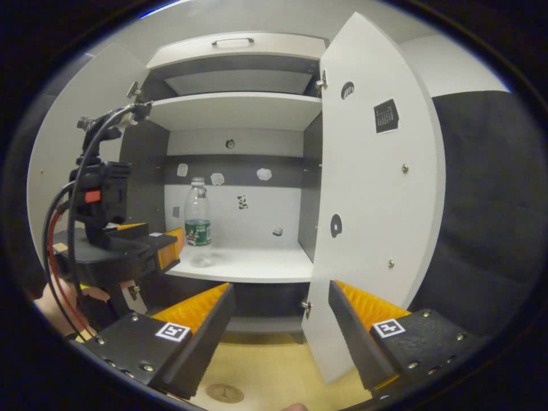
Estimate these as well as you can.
nearest pick (point (381, 282), the bottle located at (197, 225))	Point (381, 282).
distance from camera to point (383, 150)	0.16 m.
point (386, 193) camera range	0.16 m.
depth reading for point (177, 142)	0.56 m.
the bottle located at (197, 225) to point (289, 226) dist	0.34 m.
point (214, 243) distance from viewpoint	0.55 m.
